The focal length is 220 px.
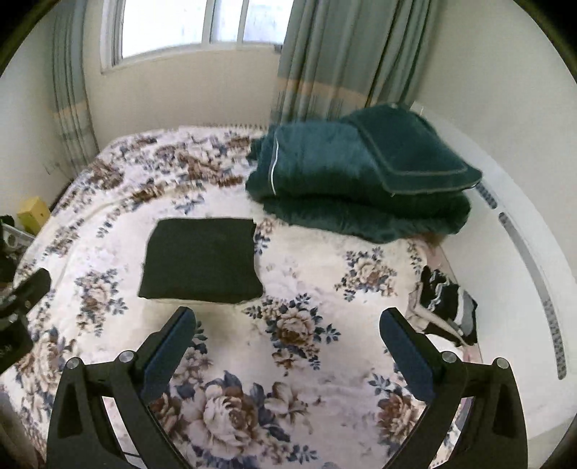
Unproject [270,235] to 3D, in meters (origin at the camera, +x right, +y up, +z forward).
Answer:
(-0.037, 0.018, 0.518)

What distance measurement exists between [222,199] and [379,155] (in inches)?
16.33

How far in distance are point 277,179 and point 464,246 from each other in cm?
63.5

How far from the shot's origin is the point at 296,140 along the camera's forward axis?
50.4cm

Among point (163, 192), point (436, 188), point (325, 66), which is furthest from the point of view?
point (325, 66)

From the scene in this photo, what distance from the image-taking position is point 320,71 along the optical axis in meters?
0.821

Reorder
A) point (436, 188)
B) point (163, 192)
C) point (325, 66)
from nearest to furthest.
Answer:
point (436, 188), point (163, 192), point (325, 66)

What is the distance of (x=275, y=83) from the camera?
0.850 meters

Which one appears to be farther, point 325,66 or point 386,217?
point 325,66

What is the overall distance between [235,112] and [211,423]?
1.231 m

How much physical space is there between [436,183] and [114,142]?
1.257 m

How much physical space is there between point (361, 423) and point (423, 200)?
1.566 feet

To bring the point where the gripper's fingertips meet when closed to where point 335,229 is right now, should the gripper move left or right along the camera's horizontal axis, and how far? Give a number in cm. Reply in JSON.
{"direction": "right", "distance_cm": 11.8}

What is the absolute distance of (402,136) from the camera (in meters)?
0.461

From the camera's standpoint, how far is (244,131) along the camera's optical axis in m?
0.879

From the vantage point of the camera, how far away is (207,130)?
0.856 meters

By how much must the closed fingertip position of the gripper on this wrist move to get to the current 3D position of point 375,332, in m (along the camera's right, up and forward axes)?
(0.180, -0.143, 0.266)

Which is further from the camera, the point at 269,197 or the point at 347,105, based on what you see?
the point at 347,105

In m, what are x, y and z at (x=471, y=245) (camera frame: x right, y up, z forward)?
(0.601, -0.008, 0.531)

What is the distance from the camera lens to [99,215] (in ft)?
1.529

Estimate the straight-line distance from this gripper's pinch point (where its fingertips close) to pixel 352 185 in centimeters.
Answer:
39.7

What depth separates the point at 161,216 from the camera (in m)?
0.501

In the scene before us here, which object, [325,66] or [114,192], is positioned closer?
[114,192]

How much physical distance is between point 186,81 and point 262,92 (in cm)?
40.7

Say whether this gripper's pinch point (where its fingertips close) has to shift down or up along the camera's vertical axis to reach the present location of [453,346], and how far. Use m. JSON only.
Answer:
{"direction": "down", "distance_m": 0.204}

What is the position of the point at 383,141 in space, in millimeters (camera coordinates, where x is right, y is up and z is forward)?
(243, 250, 471)

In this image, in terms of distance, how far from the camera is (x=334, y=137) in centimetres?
50.4
